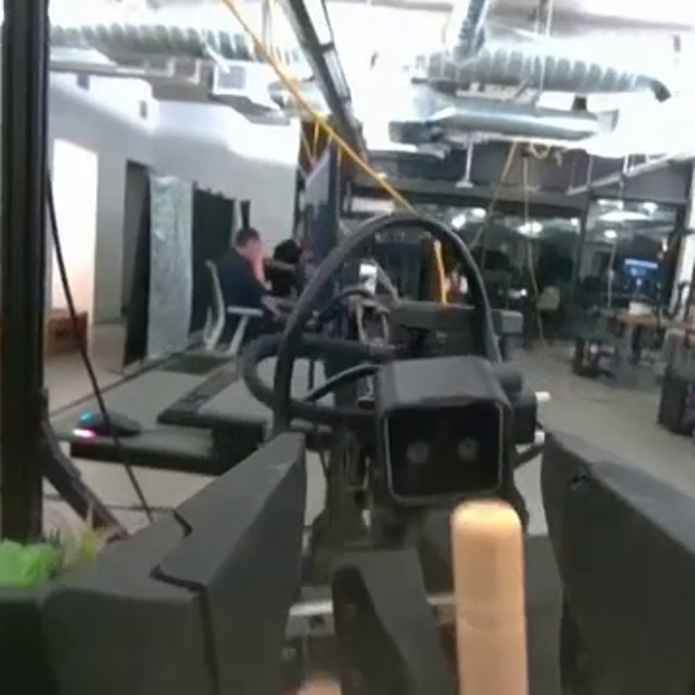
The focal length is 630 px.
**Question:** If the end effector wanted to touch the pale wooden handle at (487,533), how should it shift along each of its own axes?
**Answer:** 18mm right, 37mm down and 28mm forward

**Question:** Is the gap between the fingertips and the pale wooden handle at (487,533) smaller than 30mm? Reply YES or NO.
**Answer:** NO

